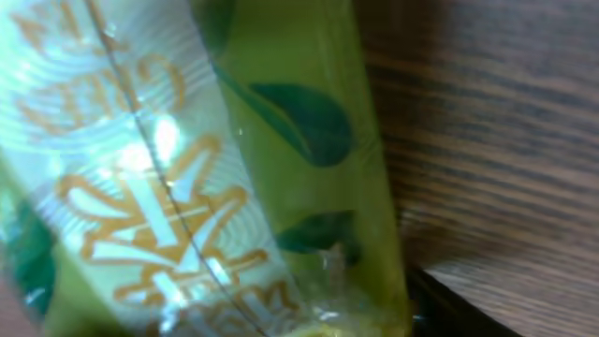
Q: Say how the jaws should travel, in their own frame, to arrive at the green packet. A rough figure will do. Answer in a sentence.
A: Seen from the gripper's frame, the fingertips reach the green packet by moving 2 cm to the left, 4 cm up and 2 cm back.
